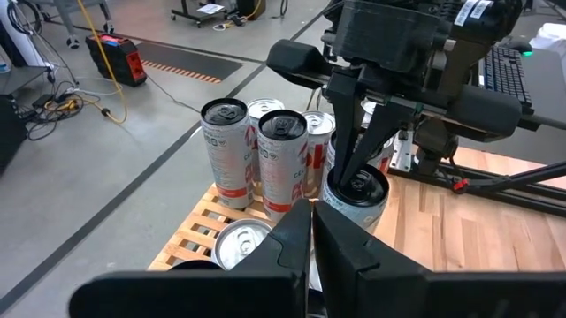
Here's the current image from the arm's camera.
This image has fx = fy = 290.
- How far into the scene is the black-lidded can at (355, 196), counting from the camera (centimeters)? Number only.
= 24.0
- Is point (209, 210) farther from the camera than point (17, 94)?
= no
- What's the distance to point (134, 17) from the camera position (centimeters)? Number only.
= 403.8
